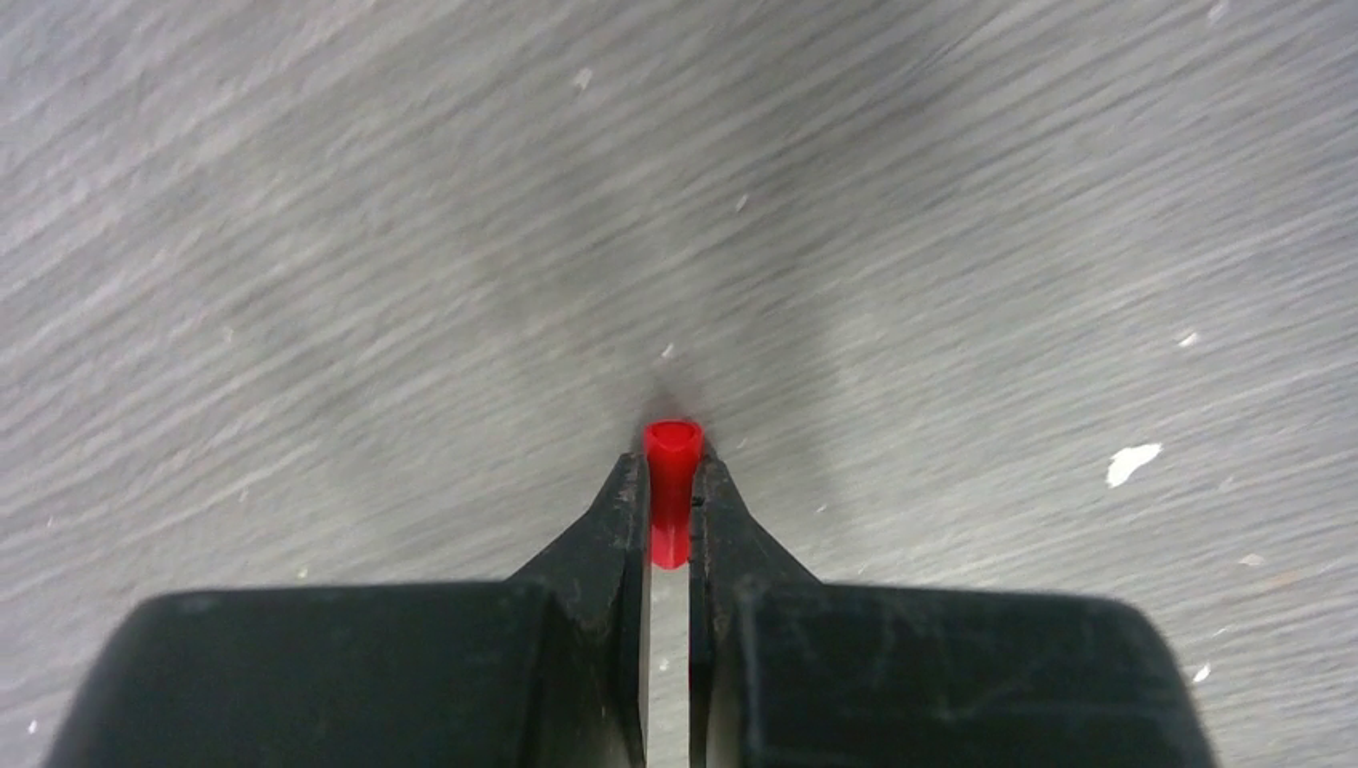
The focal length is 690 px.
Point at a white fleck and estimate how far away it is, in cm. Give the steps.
Location: (1131, 464)
Opposite edges: (1105, 480), (1150, 443)
Span in the image = √((1150 − 1105)² + (480 − 443)²) = 58 px
Actual span ≈ 1.1 cm
Distance from the camera = focal length × actual span / span in the image = 690 × 1.1 / 58 = 13.1 cm
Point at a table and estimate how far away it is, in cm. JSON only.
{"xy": [321, 240], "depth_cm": 13.8}
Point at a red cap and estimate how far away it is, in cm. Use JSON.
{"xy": [673, 468], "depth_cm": 13.7}
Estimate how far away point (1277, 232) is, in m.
0.119
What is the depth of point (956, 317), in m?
0.132
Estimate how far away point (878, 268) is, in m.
0.129
